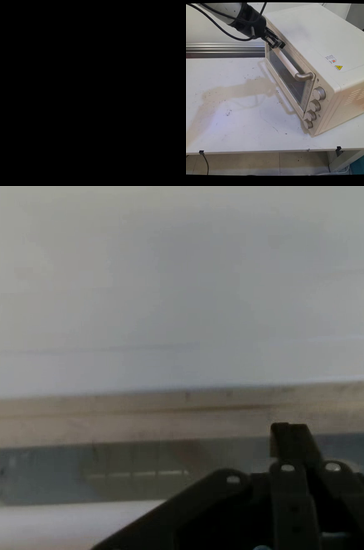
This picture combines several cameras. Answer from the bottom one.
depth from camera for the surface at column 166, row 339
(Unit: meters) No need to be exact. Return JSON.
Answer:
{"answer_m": 0.25}
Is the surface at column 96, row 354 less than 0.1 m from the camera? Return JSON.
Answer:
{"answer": false}
